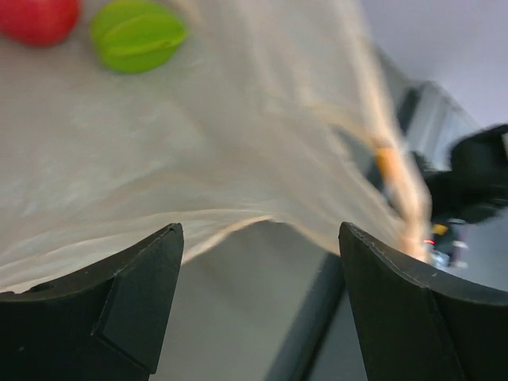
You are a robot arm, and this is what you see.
[INFO] L/R offset from the jaws to the red apple near (40, 23): Left: 188 millimeters.
[INFO] hand lateral shift for the bag near (216, 142): Left: 46 millimeters.
[INFO] jaw tips to the bag near (216, 142) forward along the tool axis: 163 millimeters.
[INFO] fingertips to the red apple near (40, 23) along approach axis: 193 millimeters.
